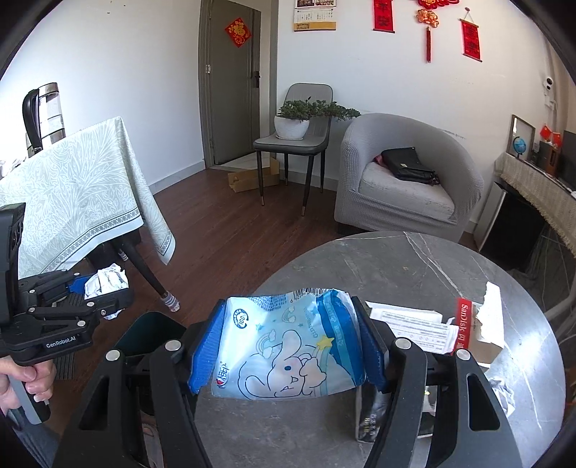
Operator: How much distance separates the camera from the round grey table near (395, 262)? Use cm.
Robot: That's 26.3 centimeters.
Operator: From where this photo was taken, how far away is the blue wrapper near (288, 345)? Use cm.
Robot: It's 9.8 centimeters away.
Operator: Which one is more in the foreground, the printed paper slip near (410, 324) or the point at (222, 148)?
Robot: The printed paper slip near (410, 324).
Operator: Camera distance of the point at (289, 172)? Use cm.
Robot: Somewhere near 178.5 centimeters.
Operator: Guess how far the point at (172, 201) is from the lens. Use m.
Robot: Roughly 1.557 meters from the viewpoint.
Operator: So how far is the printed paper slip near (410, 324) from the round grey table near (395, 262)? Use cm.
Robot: My estimate is 14.2 centimeters.
